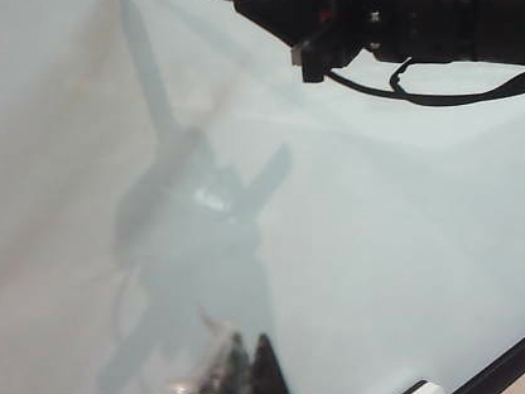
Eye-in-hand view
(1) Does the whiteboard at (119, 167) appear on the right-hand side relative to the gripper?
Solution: Nope.
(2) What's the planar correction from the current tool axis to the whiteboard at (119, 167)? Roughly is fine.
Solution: Left by 0.13 meters and down by 0.16 meters.
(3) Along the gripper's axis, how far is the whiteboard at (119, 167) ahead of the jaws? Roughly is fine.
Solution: Approx. 0.30 meters.
